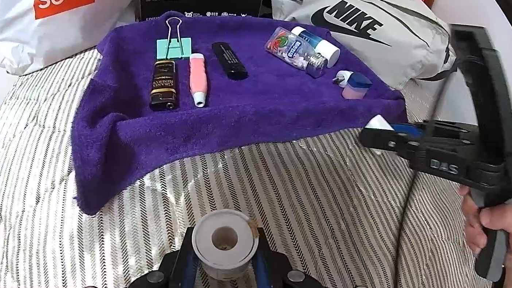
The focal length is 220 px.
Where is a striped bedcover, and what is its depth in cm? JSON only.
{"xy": [327, 199], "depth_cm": 16.1}
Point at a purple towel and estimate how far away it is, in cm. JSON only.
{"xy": [121, 140], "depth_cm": 13.1}
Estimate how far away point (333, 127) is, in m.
0.19
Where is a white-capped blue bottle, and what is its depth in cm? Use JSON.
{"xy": [329, 51], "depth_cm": 24.8}
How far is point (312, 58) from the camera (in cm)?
22.9
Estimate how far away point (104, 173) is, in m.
0.13
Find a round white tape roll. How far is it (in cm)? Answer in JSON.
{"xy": [224, 239], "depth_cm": 10.4}
